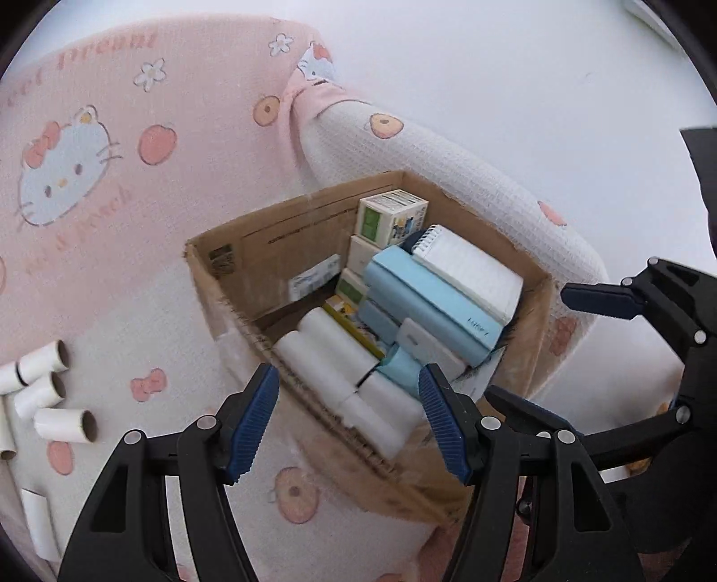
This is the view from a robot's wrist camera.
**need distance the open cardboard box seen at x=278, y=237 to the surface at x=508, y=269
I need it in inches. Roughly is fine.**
10 inches

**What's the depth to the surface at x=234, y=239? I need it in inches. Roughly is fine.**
8 inches

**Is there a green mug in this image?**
no

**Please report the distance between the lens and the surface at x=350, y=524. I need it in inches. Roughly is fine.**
9 inches

